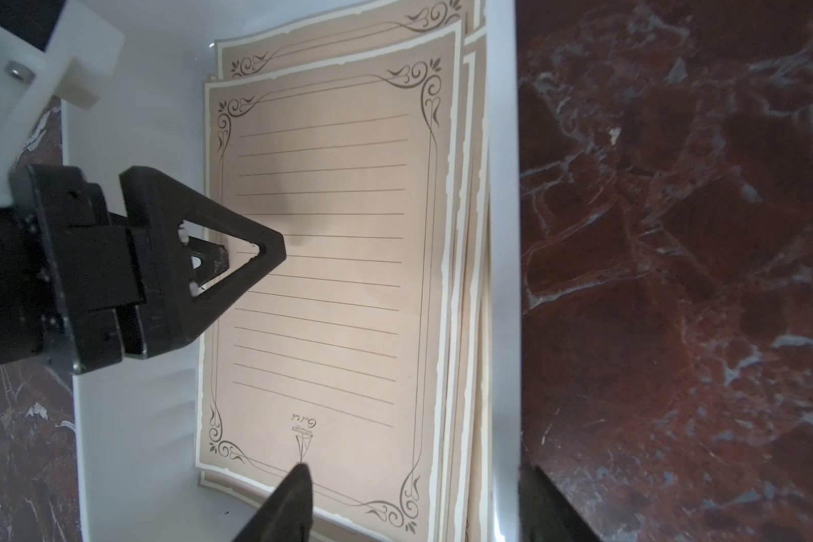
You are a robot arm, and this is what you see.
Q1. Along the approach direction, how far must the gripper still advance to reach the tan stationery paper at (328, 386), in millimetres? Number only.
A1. 96

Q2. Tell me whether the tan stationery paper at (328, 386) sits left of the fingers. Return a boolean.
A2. true

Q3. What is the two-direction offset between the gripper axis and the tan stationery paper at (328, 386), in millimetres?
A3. 53 to the left; 56 down

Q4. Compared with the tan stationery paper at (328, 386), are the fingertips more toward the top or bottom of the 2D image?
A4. bottom

